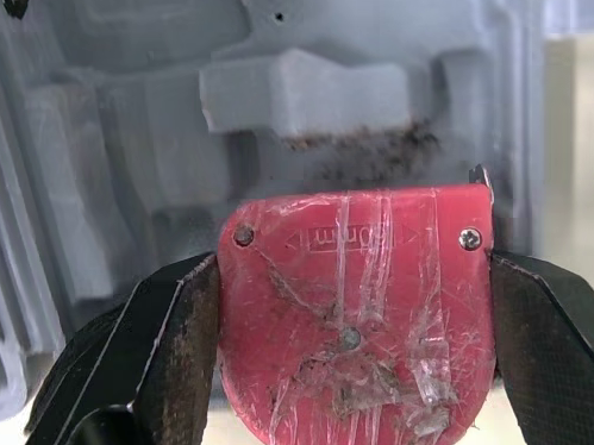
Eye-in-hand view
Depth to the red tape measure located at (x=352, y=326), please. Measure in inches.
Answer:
4 in
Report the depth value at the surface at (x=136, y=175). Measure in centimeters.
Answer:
11 cm
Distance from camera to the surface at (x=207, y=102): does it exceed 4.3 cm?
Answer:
yes
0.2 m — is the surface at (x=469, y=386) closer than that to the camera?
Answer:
yes
